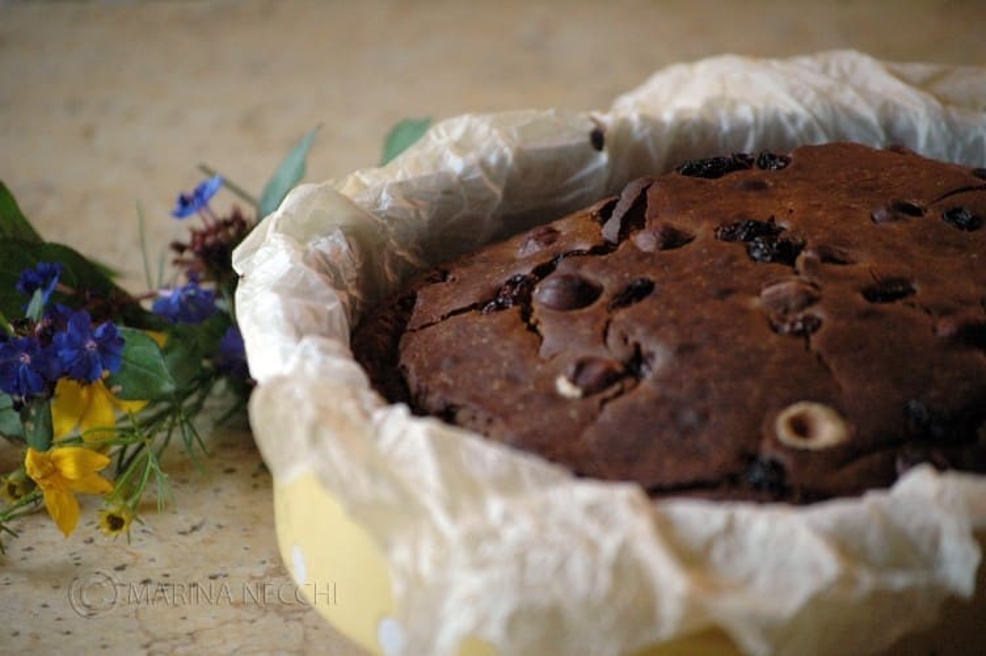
In this image, is the blue flower at (88, 348) narrower than 0.031 metres?
Answer: Yes
Taking depth into account, what's the distance between the purple flower cluster at (185, 303) and the hazelnut at (810, 427) (meters)? Reply in plain English.
Answer: Straight line: 0.164 metres.
What is the true length of the hazelnut, not its size in pixels (meters)? Reply in plain English.
Answer: It's about 0.014 metres long.
